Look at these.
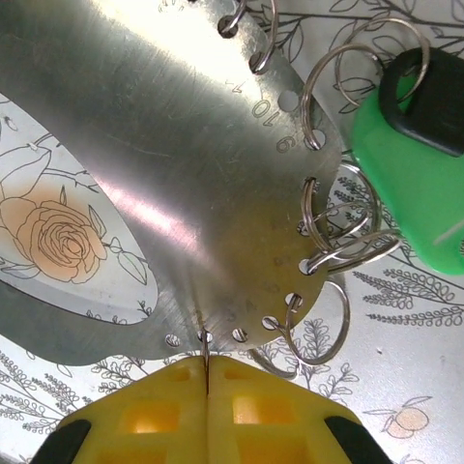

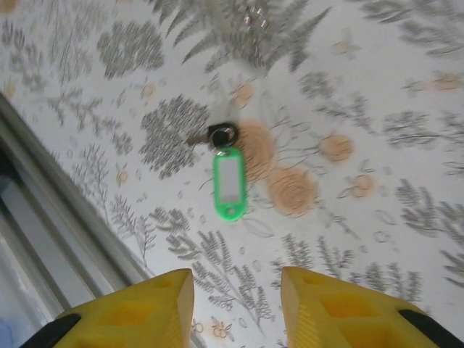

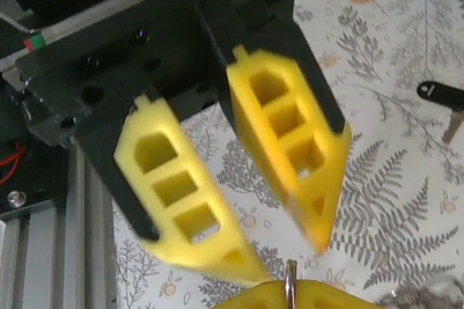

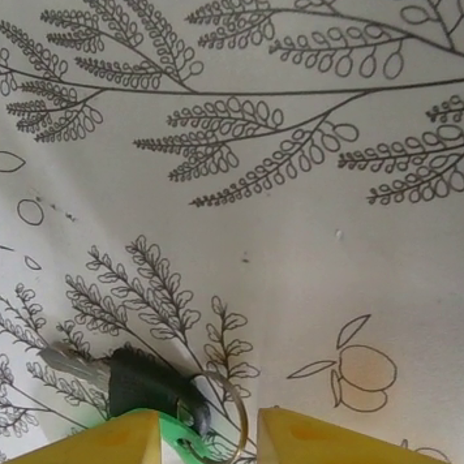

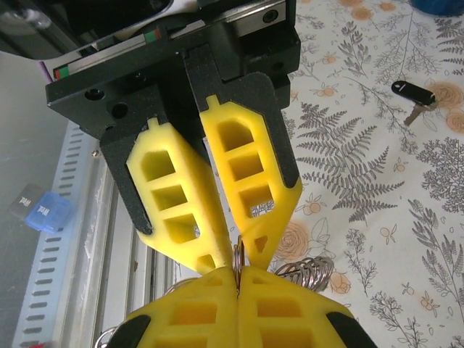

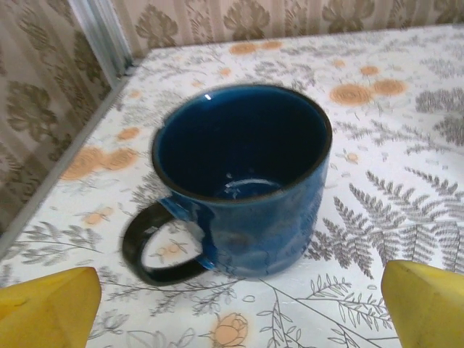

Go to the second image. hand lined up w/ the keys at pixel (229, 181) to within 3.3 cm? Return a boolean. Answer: true
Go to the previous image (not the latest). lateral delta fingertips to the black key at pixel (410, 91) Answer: right: 20.8 cm
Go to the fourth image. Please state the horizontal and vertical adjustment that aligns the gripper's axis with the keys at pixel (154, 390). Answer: left: 1.1 cm and up: 0.2 cm
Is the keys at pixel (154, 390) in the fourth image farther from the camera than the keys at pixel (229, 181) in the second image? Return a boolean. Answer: false
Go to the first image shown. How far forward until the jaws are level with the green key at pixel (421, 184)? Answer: 0.8 cm
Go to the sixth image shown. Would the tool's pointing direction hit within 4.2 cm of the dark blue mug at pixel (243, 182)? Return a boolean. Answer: true
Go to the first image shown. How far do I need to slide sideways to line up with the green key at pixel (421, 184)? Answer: right: 4.6 cm
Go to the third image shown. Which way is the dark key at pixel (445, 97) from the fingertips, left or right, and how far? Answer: right: 13.5 cm
